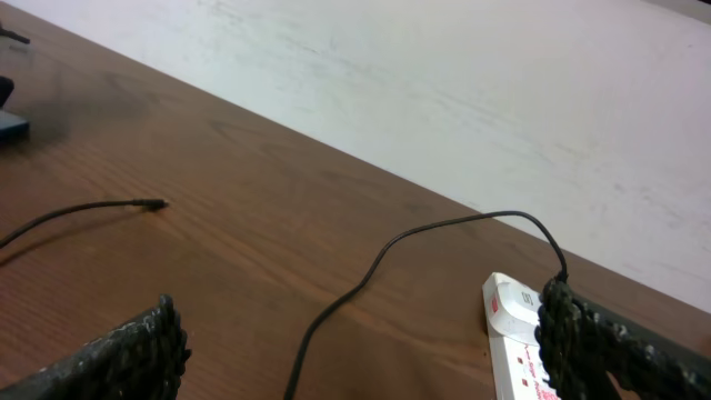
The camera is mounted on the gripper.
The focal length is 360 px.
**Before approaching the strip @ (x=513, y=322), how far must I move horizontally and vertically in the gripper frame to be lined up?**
Right 14.5 centimetres, down 16.5 centimetres.

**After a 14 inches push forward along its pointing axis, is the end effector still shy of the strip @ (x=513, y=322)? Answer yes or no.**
No.

